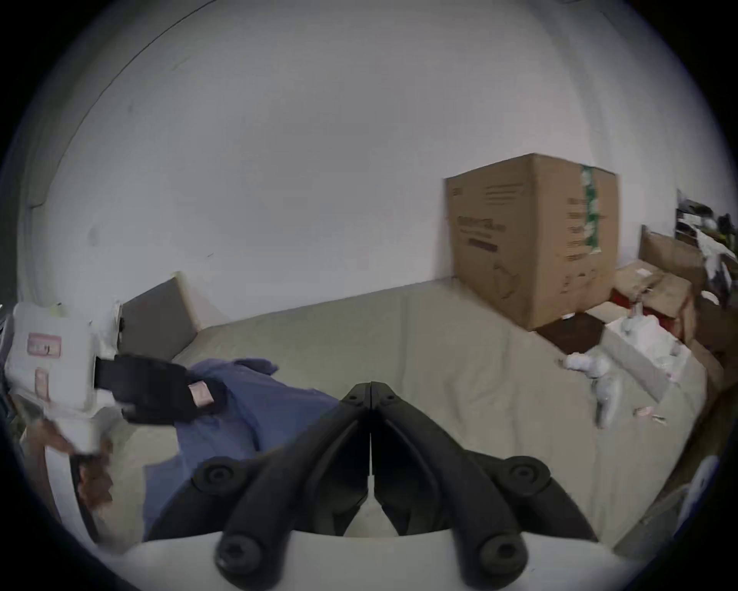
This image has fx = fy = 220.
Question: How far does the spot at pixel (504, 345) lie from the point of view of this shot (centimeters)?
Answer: Maybe 50.9 centimeters.

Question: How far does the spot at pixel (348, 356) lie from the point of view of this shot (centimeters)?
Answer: Maybe 61.7 centimeters.

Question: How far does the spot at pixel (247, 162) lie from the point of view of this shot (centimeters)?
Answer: Maybe 82.3 centimeters.

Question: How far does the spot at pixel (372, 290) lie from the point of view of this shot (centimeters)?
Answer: Maybe 108.6 centimeters.

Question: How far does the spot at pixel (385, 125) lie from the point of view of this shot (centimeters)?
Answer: Maybe 80.6 centimeters.

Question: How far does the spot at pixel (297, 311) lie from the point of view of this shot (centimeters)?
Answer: Maybe 102.6 centimeters.

